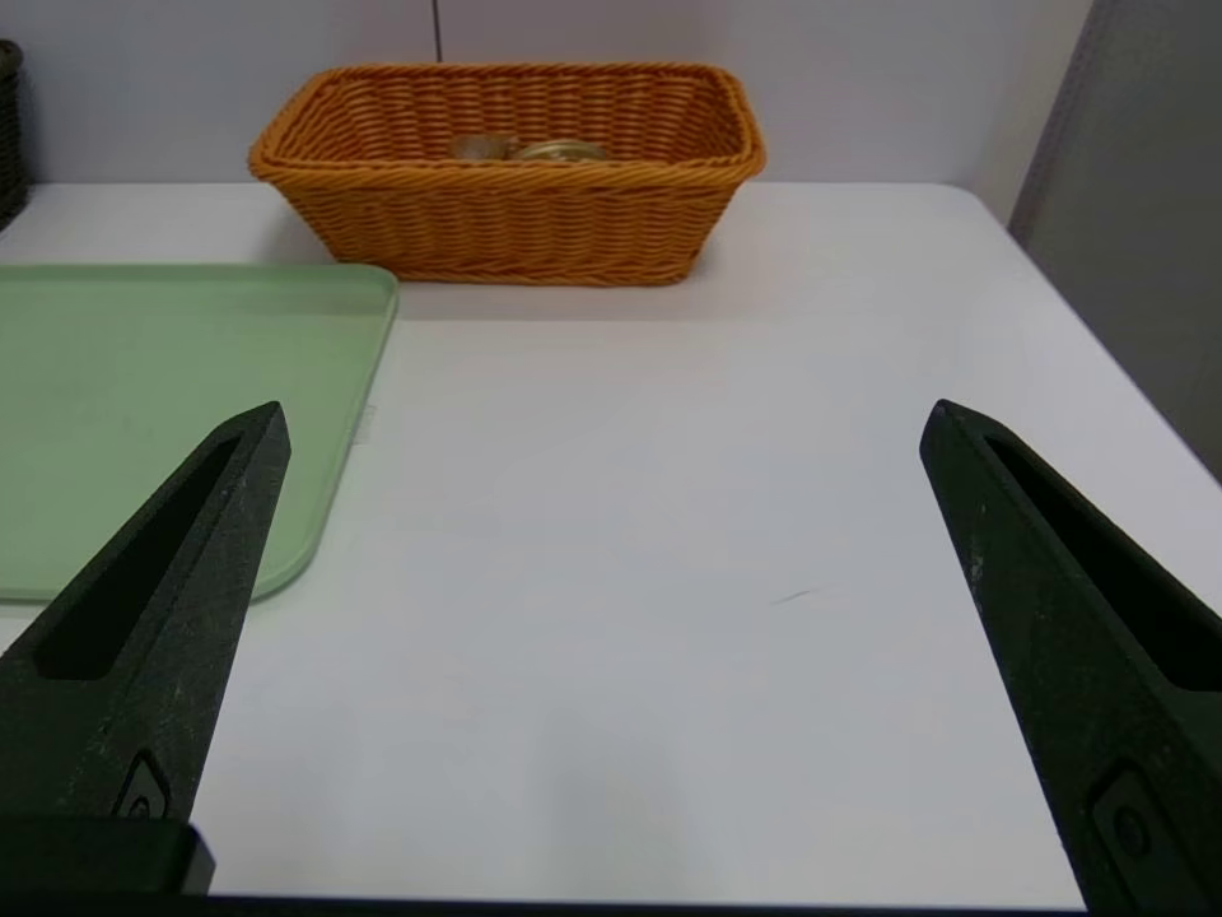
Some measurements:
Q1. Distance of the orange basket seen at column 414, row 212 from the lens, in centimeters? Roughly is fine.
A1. 47

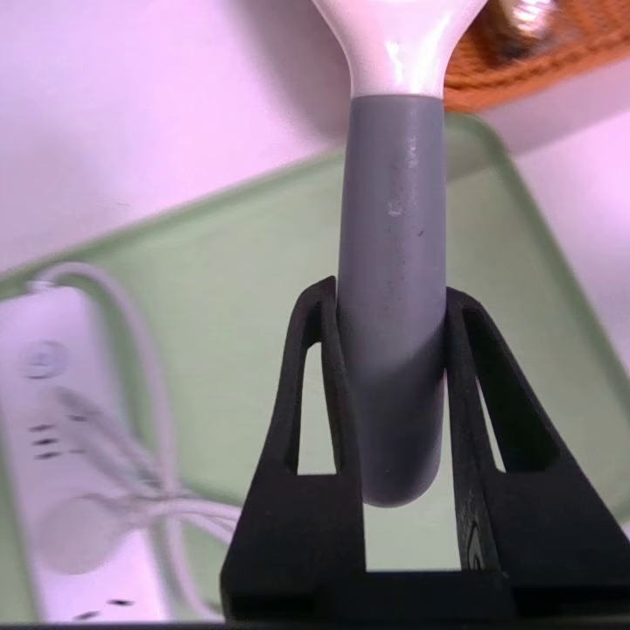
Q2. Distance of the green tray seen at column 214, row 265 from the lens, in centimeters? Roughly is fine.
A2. 32

